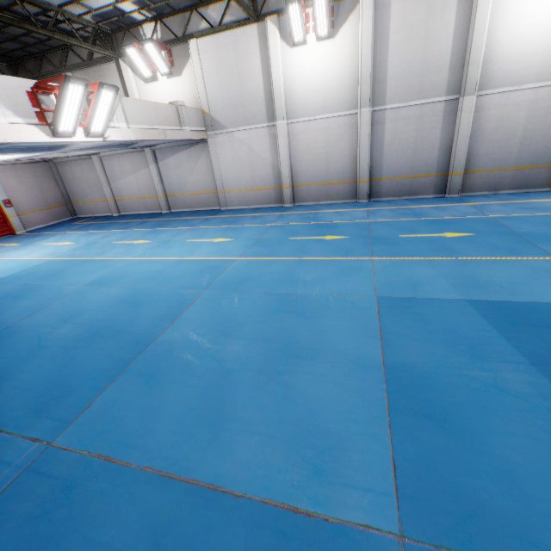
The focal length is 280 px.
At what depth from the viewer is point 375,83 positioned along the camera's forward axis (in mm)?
11914

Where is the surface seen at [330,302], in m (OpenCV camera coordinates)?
(1.13, 0.56, 5.69)

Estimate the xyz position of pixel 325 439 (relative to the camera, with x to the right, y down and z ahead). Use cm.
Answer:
(56, 184, 310)

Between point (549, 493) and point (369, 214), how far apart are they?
34.0ft

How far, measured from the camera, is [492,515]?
234 centimetres

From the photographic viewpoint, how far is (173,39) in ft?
43.2

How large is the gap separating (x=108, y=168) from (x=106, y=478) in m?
19.2

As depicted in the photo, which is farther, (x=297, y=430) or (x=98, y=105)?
(x=98, y=105)

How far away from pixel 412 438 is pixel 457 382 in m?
1.12

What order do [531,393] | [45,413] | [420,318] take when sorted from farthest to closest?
[420,318] > [45,413] > [531,393]

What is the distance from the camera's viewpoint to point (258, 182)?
1512 centimetres

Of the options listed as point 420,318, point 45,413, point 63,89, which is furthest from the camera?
point 63,89

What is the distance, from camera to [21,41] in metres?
13.8

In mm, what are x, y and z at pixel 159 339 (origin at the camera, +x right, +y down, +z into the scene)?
(-2175, 1205, 5176)

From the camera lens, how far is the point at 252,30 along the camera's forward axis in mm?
12250

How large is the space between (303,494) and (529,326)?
4.35 m

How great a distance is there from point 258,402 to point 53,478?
237 cm

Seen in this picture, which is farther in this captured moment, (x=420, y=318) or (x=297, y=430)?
(x=420, y=318)

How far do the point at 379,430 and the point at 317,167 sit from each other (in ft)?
43.0

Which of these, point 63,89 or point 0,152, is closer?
point 63,89

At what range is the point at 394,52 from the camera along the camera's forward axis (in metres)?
11.3

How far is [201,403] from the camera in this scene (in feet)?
12.3

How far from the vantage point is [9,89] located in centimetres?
644
